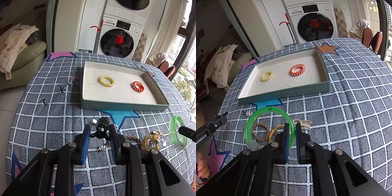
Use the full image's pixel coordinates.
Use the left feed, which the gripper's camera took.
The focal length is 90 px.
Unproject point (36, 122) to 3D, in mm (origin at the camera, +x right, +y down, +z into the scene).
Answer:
(-145, 54, 180)

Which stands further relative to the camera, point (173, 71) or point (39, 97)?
point (173, 71)

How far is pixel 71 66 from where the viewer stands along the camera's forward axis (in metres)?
0.358

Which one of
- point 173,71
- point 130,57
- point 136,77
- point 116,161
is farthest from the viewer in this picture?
point 130,57

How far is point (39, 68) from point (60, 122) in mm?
278

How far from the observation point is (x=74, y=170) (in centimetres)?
12.8

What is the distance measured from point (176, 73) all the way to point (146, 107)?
4.201ft

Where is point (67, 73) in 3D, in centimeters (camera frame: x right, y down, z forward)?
(-10.9, -8.9, 32.0)

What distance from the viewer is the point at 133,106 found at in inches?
9.10

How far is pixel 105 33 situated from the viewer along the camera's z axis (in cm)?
105.0

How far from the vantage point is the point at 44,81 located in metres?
0.273

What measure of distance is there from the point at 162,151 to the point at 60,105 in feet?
0.974

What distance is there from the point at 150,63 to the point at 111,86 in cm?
104.8

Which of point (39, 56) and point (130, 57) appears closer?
point (39, 56)

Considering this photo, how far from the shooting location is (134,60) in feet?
4.606

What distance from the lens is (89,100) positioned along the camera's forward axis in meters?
0.204

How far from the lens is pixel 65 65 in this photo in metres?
0.357

